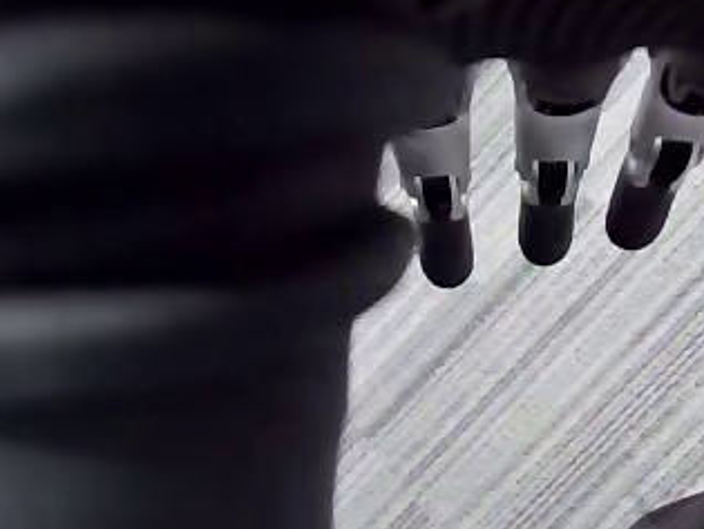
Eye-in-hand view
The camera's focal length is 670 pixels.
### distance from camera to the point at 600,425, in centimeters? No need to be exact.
62cm

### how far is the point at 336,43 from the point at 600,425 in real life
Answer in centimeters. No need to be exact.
64cm

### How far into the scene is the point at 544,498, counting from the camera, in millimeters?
622mm

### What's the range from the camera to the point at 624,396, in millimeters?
615mm

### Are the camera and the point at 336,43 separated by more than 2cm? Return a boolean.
True

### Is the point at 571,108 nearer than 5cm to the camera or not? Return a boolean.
False

